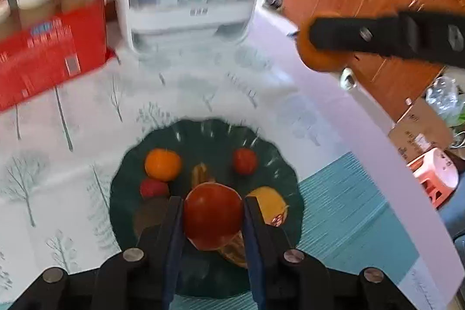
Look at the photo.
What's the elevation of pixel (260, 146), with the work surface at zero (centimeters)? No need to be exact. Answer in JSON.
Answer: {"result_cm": 2}
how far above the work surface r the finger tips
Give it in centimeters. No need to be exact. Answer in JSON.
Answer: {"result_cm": 20}
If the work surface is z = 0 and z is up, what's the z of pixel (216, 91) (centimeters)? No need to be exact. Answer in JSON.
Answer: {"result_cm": 0}
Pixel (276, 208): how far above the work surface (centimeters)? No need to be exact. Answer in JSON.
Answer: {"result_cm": 5}
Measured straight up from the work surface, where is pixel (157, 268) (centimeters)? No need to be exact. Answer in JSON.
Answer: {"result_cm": 24}
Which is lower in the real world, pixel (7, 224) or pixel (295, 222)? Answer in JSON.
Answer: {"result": "pixel (7, 224)"}
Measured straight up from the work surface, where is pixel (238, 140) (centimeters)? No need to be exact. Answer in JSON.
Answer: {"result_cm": 2}
